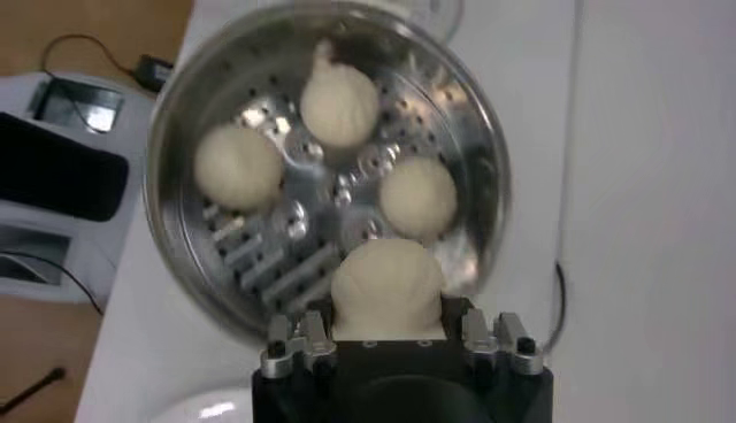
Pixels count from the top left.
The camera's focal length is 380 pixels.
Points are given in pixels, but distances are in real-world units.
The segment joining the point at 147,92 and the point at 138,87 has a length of 30 mm.
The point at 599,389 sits 528 mm from the camera.
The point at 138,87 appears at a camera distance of 1206 mm.
